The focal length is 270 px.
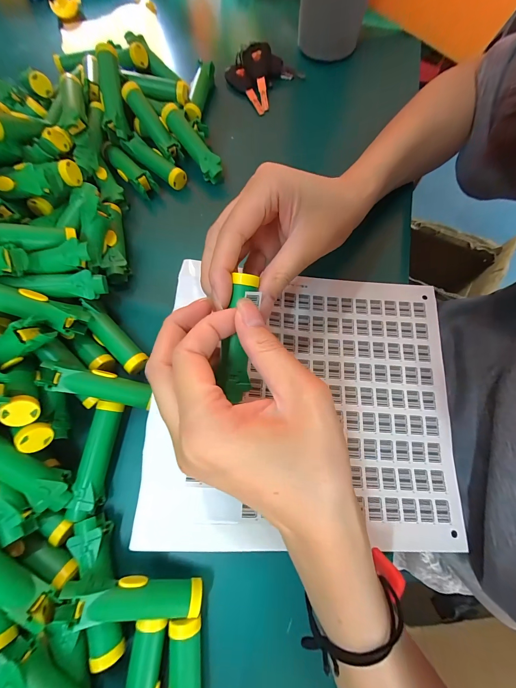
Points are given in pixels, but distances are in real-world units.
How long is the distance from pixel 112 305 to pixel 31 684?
0.24 metres

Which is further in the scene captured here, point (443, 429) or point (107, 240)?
point (107, 240)

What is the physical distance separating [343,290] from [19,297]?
0.25 metres

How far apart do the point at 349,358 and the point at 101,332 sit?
0.677ft

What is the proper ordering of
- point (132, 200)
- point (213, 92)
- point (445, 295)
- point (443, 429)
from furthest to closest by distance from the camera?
1. point (445, 295)
2. point (213, 92)
3. point (132, 200)
4. point (443, 429)

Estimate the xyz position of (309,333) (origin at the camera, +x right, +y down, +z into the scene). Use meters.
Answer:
(0.045, -0.009, 0.238)

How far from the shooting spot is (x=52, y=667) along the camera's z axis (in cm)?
15.8

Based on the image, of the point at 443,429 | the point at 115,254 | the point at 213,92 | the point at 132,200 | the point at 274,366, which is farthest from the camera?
the point at 213,92

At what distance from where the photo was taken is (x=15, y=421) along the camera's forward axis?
0.566ft

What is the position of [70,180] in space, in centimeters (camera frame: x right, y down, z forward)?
(-16.1, -14.1, 23.6)

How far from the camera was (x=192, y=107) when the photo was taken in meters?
0.30

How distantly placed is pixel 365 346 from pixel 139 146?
30.5 cm

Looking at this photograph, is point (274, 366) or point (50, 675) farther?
point (50, 675)

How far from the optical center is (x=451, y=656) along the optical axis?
36.7 cm

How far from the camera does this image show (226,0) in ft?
1.33

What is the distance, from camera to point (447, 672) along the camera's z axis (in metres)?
0.35

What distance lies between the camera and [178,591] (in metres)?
0.18

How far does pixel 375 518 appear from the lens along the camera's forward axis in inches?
7.67

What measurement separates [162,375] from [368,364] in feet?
0.56

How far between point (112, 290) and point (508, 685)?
63.4cm

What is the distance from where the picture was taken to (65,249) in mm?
208

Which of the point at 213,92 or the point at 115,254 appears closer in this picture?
the point at 115,254

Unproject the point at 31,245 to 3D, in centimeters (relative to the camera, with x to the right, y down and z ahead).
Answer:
(-17.1, -7.4, 20.7)
